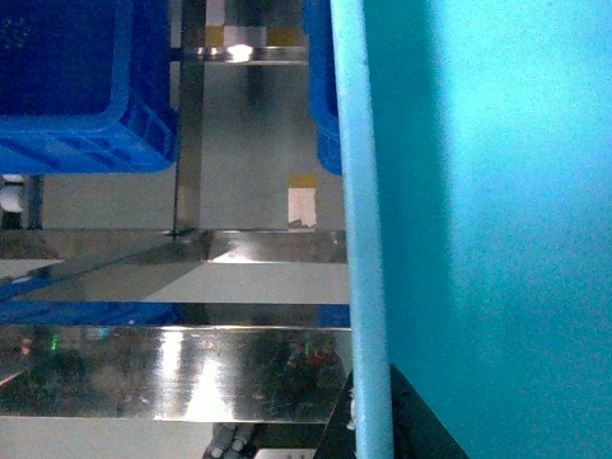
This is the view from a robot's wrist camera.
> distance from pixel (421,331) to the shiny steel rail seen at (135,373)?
0.116 meters
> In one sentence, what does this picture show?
A smooth teal object fills the right side, with shiny metal bars and blue plastic crates to its left.
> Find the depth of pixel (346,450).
0.071 meters
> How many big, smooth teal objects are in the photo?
Just one
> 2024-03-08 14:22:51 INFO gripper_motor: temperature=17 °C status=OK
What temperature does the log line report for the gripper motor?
The log line reports a gripper motor temperature of 17 °C.
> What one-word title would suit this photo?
Crates
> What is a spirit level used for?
A spirit level is used to check whether a surface is perfectly horizontal or vertical.
